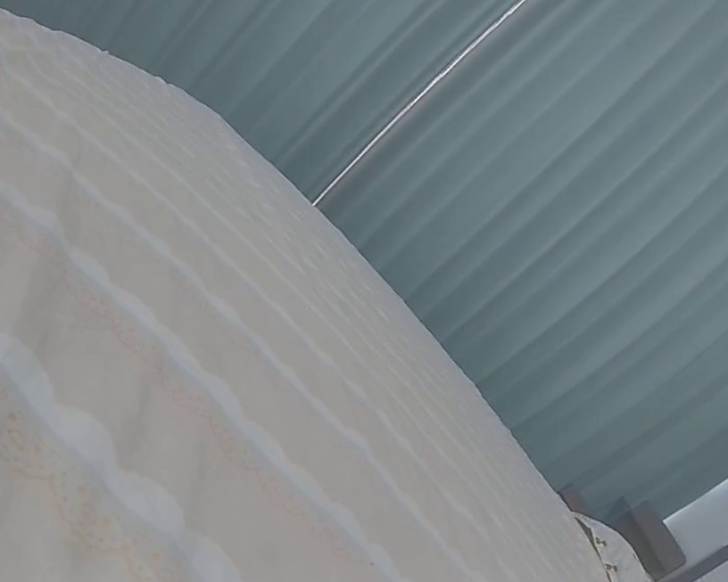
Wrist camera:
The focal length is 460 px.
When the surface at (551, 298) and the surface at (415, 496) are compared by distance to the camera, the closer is the surface at (415, 496).
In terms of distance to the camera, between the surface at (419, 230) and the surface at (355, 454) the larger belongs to the surface at (419, 230).
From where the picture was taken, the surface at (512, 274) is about 5 feet away.
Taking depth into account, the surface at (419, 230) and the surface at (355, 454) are 4 feet apart.
